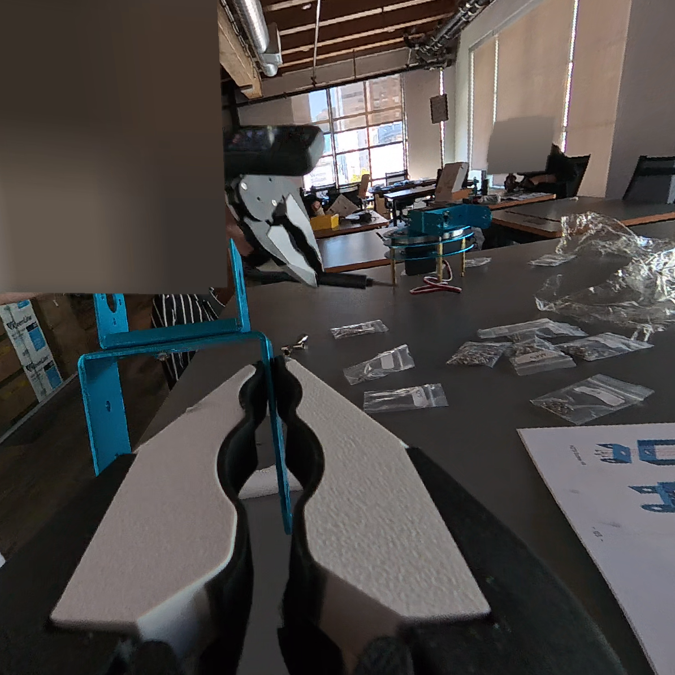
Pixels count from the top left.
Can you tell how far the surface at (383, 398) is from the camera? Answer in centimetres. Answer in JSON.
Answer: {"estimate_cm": 36.8}
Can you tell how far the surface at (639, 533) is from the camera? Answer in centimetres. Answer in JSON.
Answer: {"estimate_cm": 20.7}
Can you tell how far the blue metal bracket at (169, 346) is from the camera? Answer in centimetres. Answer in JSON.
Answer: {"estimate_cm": 12.9}
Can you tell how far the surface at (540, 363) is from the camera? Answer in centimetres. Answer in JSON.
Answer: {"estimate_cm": 39.2}
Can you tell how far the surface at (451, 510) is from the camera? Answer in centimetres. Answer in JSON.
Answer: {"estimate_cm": 8.1}
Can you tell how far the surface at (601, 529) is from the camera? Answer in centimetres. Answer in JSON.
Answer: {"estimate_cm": 21.2}
